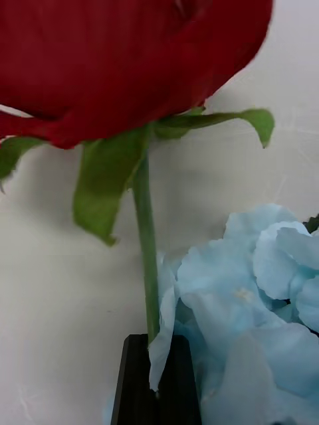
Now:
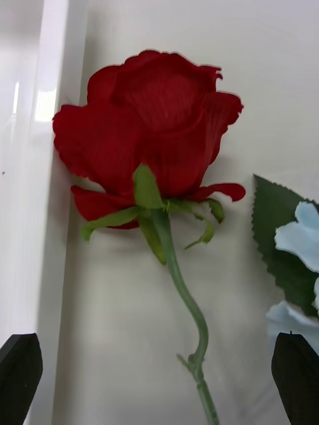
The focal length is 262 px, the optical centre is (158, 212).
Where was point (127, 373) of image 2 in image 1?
out of view
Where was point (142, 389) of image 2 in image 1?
out of view
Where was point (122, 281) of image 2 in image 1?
out of view
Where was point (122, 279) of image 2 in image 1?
out of view
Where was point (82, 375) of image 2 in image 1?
out of view
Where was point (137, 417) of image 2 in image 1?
out of view
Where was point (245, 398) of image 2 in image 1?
out of view
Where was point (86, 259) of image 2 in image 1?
out of view
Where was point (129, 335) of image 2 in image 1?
out of view
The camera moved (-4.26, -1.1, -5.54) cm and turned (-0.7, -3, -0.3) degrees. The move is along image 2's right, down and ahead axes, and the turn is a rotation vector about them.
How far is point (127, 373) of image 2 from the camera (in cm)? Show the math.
Match in image 1: out of view, so can't triangulate
Estimated depth ≈ 16.1 cm
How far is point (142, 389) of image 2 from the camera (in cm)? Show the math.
Match in image 1: out of view, so can't triangulate
Estimated depth ≈ 16.1 cm
